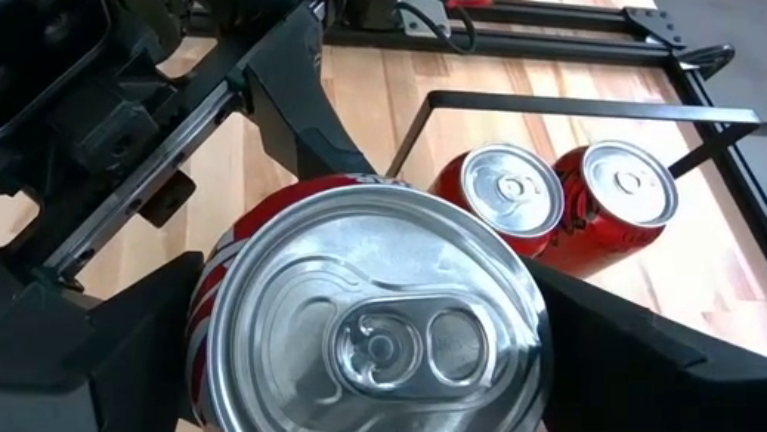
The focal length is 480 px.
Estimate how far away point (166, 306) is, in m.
0.080
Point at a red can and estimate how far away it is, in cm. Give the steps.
Position in the image: (621, 193)
Edge pixels: (602, 269), (622, 143)
Size in the image = sqrt((622 - 602)^2 + (269 - 143)^2) = 128 px
Actual size: about 7.0 cm
Distance = focal length * actual size / size in the image = 480 * 7.0 / 128 = 26.2 cm
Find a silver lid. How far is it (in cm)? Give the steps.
Position in the image: (382, 341)
Edge pixels: (211, 326), (545, 323)
Size in the image = sqrt((545 - 211)^2 + (326 - 323)^2) = 334 px
Actual size: about 5.9 cm
Distance = focal length * actual size / size in the image = 480 * 5.9 / 334 = 8.5 cm
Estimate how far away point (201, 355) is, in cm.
8.4
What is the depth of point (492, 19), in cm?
53.6
